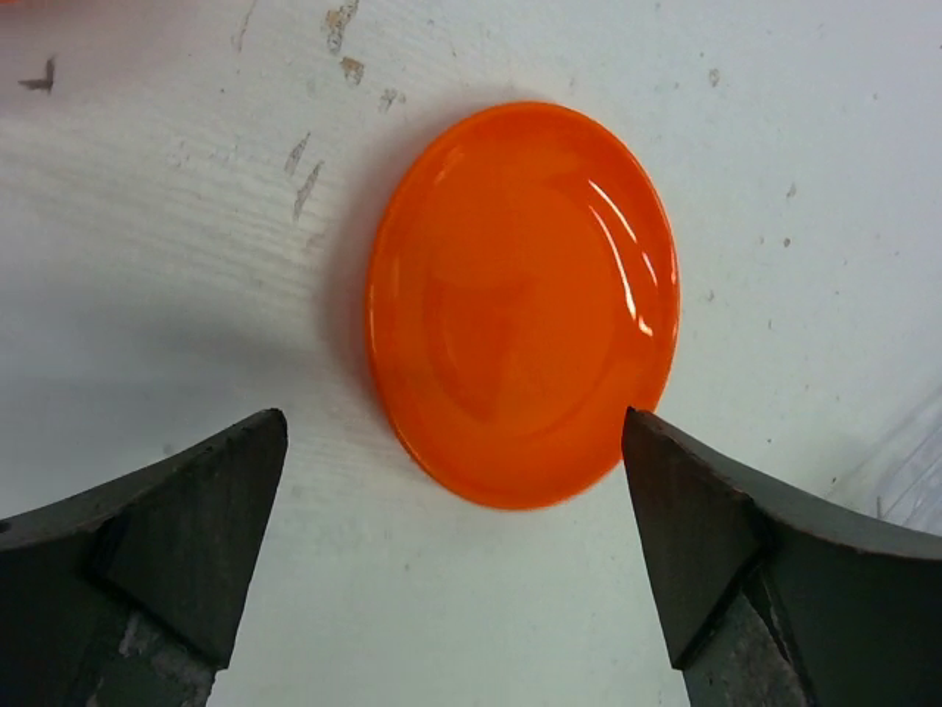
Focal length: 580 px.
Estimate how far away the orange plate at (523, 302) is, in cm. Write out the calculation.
Real size ≈ 15.3 cm
Edges: (521, 102), (521, 508)
Size in pixels = 508 - 102 = 406 px
Distance = focal length * real size / size in pixels = 580 * 15.3 / 406 = 21.9 cm
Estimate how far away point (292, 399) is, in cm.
19.1
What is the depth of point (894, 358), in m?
0.426
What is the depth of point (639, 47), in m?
0.244
